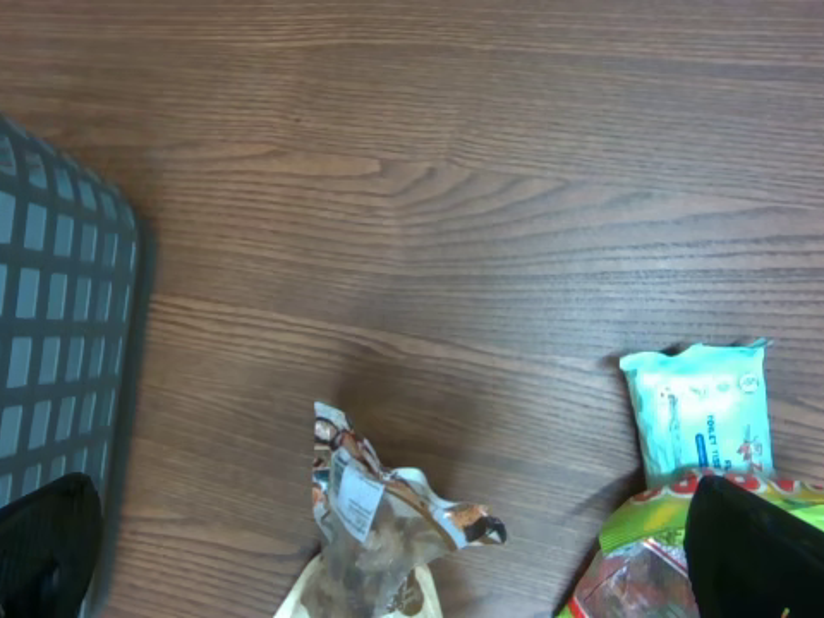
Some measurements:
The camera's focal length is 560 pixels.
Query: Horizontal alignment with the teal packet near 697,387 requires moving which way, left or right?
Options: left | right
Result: right
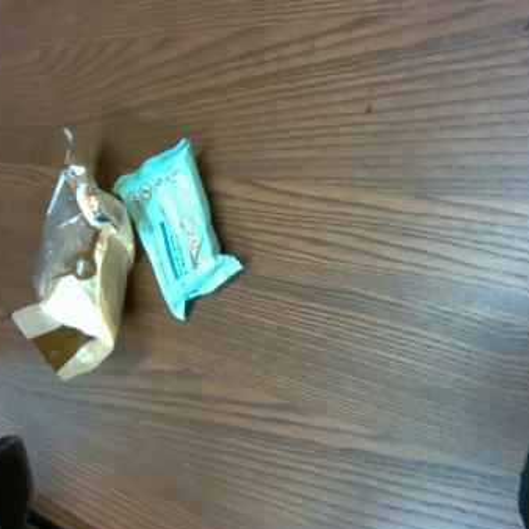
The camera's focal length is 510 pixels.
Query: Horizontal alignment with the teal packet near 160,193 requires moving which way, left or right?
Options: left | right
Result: left
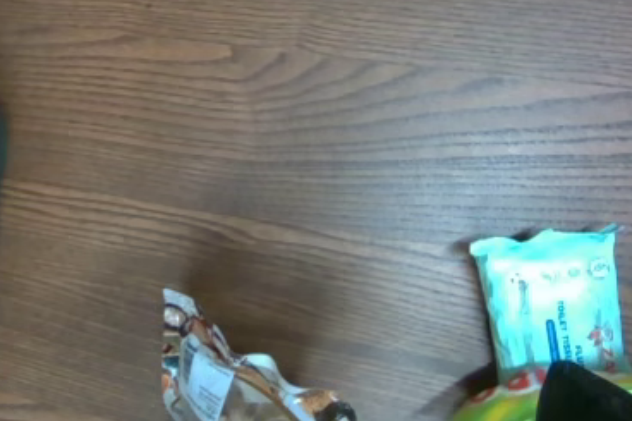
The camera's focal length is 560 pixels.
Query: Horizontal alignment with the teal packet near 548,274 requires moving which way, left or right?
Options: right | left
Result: right
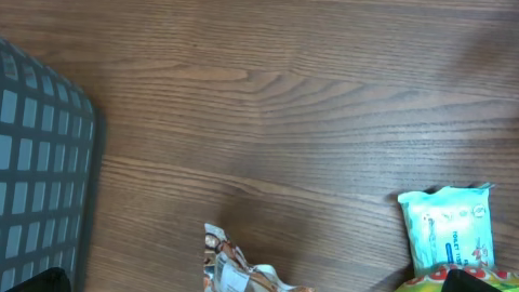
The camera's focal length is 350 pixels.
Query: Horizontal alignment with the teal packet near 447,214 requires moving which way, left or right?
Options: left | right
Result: right
